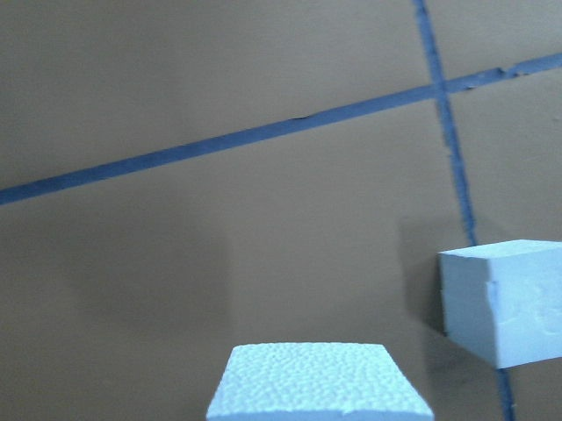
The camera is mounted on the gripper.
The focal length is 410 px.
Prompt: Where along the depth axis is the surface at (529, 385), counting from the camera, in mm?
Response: Estimated at 287 mm.

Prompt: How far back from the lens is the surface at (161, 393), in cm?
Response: Maybe 27.0 cm.

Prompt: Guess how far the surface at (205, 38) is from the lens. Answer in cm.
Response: 27.5 cm or so.

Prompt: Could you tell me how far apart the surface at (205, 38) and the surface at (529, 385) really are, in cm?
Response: It comes to 33.0 cm.

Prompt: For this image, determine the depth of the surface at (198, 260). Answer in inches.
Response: Close to 10.7 in.

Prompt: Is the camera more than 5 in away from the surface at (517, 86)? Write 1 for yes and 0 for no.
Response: 1

